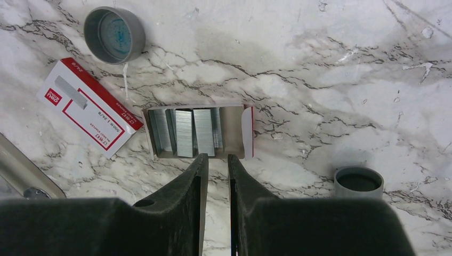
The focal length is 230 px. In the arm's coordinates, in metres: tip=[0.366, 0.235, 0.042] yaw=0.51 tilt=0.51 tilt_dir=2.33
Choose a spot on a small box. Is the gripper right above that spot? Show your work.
Small box: pixel (236, 143)
Where the gripper would land: (223, 146)
Gap right in the image ≈ 0.009 m
Gap up in the image ≈ 0.002 m
Image right, in the arm's axes = (cos(yaw), sin(yaw)) = (cos(0.51), sin(0.51)) = (0.873, 0.488)
Image up, in the arm's axes = (-sin(yaw), cos(yaw)) = (-0.488, 0.873)
Move = gap right × image right + gap up × image up = 0.009 × (0.873, 0.488) + 0.002 × (-0.488, 0.873) = (0.007, 0.006) m
New position = tip + move = (0.366, 0.235) + (0.007, 0.006) = (0.373, 0.241) m
Length of the move = √(0.007² + 0.006²) = 0.009 m
Lined up (within 0.02 m)? 0.009 < 0.02, so yes
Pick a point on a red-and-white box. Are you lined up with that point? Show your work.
Red-and-white box: pixel (72, 93)
Where the gripper would land: (223, 146)
Gap right in the image ≈ -0.107 m
Gap up in the image ≈ 0.037 m
Image right, in the arm's axes = (cos(yaw), sin(yaw)) = (cos(0.51), sin(0.51)) = (0.873, 0.488)
Image up, in the arm's axes = (-sin(yaw), cos(yaw)) = (-0.488, 0.873)
Move = gap right × image right + gap up × image up = -0.107 × (0.873, 0.488) + 0.037 × (-0.488, 0.873) = (-0.111, -0.020) m
New position = tip + move = (0.366, 0.235) + (-0.111, -0.020) = (0.255, 0.215) m
Length of the move = √((-0.111)² + (-0.020)²) = 0.113 m
Lined up (within 0.02 m)? 0.113 ≥ 0.02, so no
